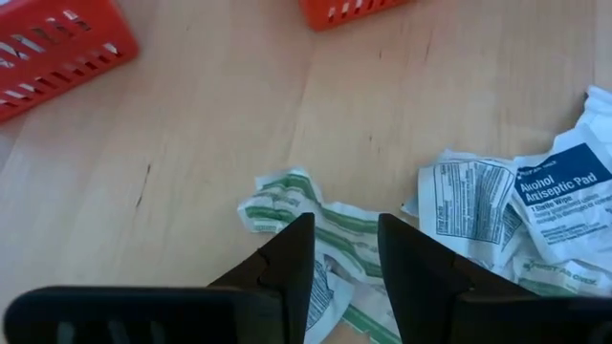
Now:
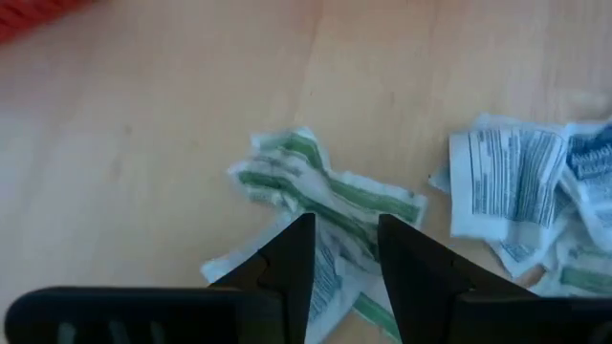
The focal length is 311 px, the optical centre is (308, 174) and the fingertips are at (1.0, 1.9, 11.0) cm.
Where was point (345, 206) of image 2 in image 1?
[336, 229]
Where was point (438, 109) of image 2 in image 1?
[409, 147]
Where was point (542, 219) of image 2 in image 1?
[494, 237]
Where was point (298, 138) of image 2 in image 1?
[294, 175]
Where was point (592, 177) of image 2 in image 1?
[537, 202]
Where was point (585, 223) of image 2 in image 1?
[534, 240]
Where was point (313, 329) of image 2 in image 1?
[310, 335]
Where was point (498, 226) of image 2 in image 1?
[459, 245]
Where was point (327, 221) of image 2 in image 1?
[321, 241]
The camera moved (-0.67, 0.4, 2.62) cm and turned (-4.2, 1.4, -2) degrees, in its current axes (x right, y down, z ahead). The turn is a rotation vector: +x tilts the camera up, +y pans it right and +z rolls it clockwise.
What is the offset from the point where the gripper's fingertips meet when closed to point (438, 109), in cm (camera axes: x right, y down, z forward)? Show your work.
Match in image 1: (409, 147)
Lens distortion: small
With the camera's turn undone = (409, 147) rotated by (4.2, -1.4, 2) degrees = (403, 128)
Disparity in x = 403 - 438 = -35 px
Pixels from centre = 403 - 308 = 95 px
Depth = (focal length * move right - pixels from centre * move ahead) / disparity = (311 * (-0.67) - 95 * 2.62) / (-35) = (-208.37 - 248.9) / (-35) = -457.27 / (-35) = 13.1 cm
Right of the camera = (x - centre x) * depth / focal length = (438 - 308) * 13.1 / 311 = 5.5 cm
Down from the camera = (y - centre y) * depth / focal length = (109 - 174) * 13.1 / 311 = -2.7 cm
Offset = (right, down, depth) - fingertips = (5.5, -2.7, 13.1) - (1.0, 1.9, 11.0) = (4.5, -4.6, 2.1) cm
Between the fingers? no
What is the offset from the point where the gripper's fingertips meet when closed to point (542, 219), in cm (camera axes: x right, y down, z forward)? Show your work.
Match in image 1: (494, 237)
Lens distortion: small
With the camera's turn undone = (494, 237) rotated by (4.2, -1.4, 2) degrees = (480, 219)
Disparity in x = 480 - 542 = -62 px
Pixels from centre = 480 - 308 = 172 px
Depth = (focal length * move right - pixels from centre * move ahead) / disparity = (311 * (-0.67) - 172 * 2.62) / (-62) = (-208.37 - 450.64) / (-62) = -659.01 / (-62) = 10.6 cm
Right of the camera = (x - centre x) * depth / focal length = (542 - 308) * 10.6 / 311 = 8.0 cm
Down from the camera = (y - centre y) * depth / focal length = (219 - 174) * 10.6 / 311 = 1.5 cm
Offset = (right, down, depth) - fingertips = (8.0, 1.5, 10.6) - (1.0, 1.9, 11.0) = (7.0, -0.4, -0.4) cm
Between the fingers? no
